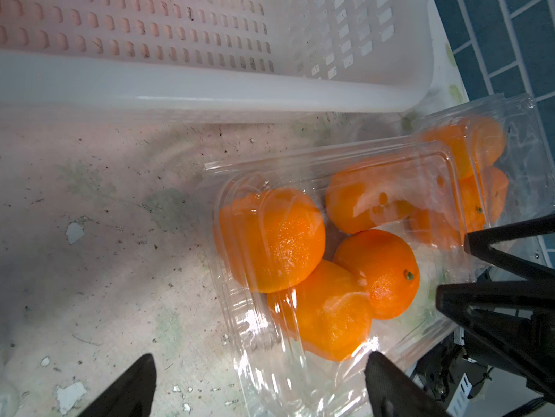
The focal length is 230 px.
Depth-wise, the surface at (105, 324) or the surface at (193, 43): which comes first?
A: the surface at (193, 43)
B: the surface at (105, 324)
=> B
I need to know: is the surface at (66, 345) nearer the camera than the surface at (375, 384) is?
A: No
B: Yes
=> A
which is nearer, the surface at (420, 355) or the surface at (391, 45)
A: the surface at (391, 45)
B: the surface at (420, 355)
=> A
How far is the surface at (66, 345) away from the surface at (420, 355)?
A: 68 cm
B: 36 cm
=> B
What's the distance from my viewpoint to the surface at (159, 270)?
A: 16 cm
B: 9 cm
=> A
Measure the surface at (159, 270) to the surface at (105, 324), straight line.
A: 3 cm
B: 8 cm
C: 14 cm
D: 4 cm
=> D
